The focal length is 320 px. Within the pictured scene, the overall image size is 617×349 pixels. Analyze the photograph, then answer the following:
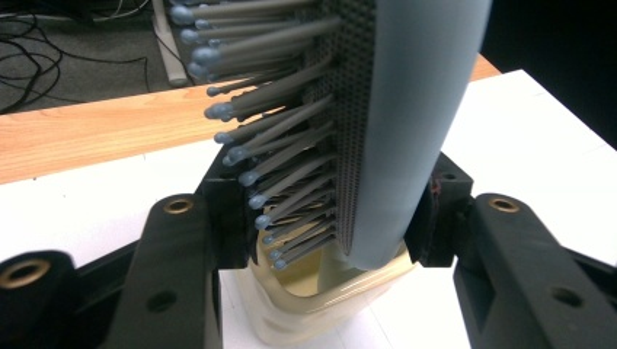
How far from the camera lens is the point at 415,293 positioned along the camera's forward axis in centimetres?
24.6

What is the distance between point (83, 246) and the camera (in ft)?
0.73

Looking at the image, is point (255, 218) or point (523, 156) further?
point (523, 156)

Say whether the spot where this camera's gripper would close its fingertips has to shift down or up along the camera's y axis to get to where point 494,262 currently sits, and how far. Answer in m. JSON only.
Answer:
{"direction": "down", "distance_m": 0.023}

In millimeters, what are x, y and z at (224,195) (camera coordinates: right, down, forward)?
(-22, 5, 81)

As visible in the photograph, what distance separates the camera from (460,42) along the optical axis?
0.164ft

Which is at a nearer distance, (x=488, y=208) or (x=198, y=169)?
(x=488, y=208)

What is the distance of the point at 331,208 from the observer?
3.53 inches

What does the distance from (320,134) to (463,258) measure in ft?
0.16

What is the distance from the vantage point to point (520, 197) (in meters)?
0.32

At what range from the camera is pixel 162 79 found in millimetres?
1287

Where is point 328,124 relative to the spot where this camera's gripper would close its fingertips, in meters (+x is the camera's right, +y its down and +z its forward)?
(0.000, -0.007, -0.035)

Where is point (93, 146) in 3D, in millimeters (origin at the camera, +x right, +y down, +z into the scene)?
(-200, -27, 292)

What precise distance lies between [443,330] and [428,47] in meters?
0.24

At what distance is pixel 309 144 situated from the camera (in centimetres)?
7.5

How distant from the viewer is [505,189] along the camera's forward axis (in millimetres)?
327

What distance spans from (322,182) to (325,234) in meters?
0.02

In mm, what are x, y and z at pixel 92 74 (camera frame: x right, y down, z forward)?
(-856, -396, 1238)

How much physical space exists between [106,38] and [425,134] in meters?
1.70

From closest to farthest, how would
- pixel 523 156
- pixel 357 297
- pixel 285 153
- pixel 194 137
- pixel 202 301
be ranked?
pixel 202 301 < pixel 285 153 < pixel 357 297 < pixel 194 137 < pixel 523 156

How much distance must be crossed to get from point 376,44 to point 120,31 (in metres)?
1.74

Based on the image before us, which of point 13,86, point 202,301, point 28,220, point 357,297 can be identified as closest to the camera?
point 202,301

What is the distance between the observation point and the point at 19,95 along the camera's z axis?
1.12m

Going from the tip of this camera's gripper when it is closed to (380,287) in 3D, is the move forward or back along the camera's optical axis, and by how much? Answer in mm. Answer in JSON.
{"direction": "forward", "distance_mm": 29}

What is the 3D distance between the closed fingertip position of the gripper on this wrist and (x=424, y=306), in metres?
0.19

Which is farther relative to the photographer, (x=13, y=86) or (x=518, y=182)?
(x=13, y=86)

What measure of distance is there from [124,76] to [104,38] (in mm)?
278
